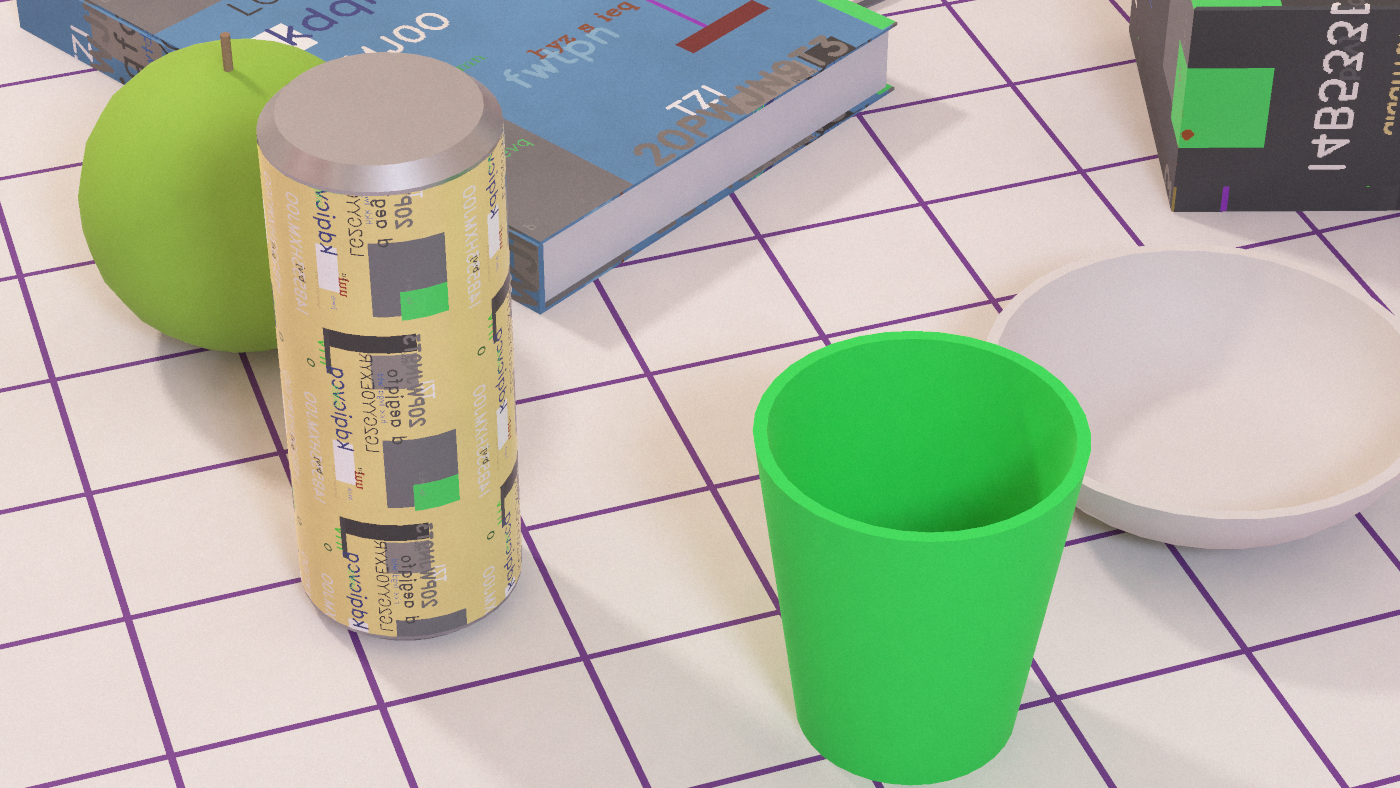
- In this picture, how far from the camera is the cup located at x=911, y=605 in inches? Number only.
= 25.9
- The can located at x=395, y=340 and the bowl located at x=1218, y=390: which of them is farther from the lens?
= bowl
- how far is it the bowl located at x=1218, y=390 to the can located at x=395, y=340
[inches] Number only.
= 9.4
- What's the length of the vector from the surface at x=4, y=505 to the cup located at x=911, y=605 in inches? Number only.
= 9.8
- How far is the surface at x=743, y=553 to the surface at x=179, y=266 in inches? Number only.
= 6.2
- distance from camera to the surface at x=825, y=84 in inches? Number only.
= 35.6
